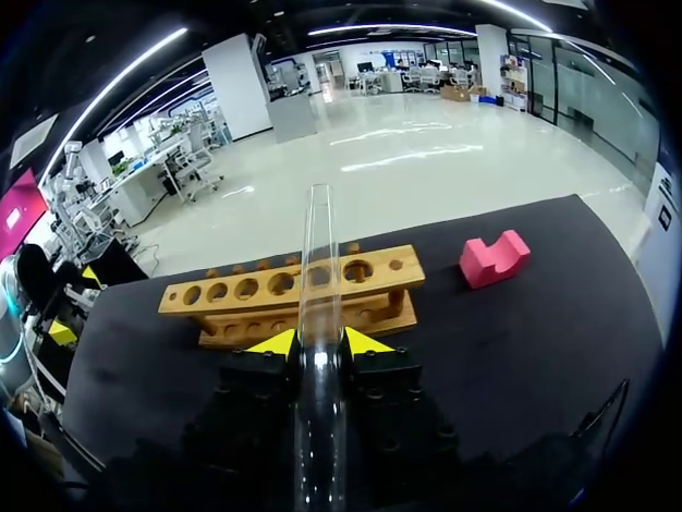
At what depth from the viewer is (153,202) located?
2.739 metres

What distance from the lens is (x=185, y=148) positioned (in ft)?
8.220

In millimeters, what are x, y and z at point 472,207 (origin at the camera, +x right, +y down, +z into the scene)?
(1074, -382, 1630)

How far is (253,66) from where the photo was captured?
3187 millimetres

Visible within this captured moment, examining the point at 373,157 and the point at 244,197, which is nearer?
the point at 244,197

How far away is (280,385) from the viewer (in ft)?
0.221

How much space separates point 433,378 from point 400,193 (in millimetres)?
1888

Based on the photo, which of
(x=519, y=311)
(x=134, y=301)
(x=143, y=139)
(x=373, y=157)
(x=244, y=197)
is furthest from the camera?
(x=143, y=139)

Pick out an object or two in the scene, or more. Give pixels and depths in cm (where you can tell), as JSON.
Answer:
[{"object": "wooden rack", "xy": [292, 293], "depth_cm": 16.2}, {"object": "clear glass test tube", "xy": [320, 289]}, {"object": "pink notched block", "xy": [494, 258], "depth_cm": 21.2}]

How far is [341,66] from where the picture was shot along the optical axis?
185.45 inches

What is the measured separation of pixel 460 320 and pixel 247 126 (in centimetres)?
519.5

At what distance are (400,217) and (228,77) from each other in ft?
14.942

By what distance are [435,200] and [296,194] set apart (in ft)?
4.096

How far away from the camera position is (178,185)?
266.1 centimetres

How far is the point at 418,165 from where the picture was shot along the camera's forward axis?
7.289ft

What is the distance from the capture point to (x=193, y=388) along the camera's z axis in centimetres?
18.6

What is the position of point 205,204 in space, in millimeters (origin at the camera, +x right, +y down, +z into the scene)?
(-1597, -605, 2337)

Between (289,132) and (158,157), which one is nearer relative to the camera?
(158,157)
